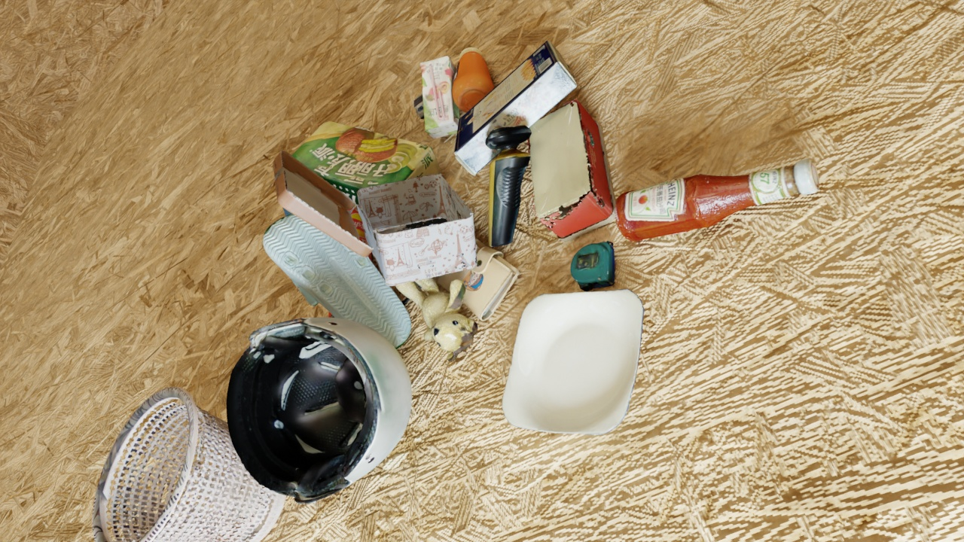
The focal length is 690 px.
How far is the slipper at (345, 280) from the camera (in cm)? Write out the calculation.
Opposite edges: (263, 236), (411, 323)
Physical size parallel to the image plane ~ 24.2 cm
Size in pixels = sqrt((411 - 263)**2 + (323 - 236)**2) = 172 px
Depth = focal length * physical size / size in pixels = 690 * 24.2 / 172 = 97.1 cm
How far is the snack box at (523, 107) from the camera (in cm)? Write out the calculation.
Opposite edges: (455, 158), (563, 62)
Physical size parallel to the image plane ~ 20.2 cm
Size in pixels = sqrt((563 - 455)**2 + (158 - 62)**2) = 144 px
Depth = focal length * physical size / size in pixels = 690 * 20.2 / 144 = 96.8 cm
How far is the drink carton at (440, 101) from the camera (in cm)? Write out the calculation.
Opposite edges: (436, 58), (442, 137)
Physical size parallel to the image plane ~ 12.8 cm
Size in pixels = sqrt((442 - 436)**2 + (137 - 58)**2) = 79 px
Depth = focal length * physical size / size in pixels = 690 * 12.8 / 79 = 111.8 cm
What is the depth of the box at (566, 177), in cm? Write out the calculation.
Opposite edges: (555, 110), (580, 233)
Physical size parallel to the image plane ~ 15.9 cm
Size in pixels = sqrt((580 - 555)**2 + (233 - 110)**2) = 126 px
Depth = focal length * physical size / size in pixels = 690 * 15.9 / 126 = 87.1 cm
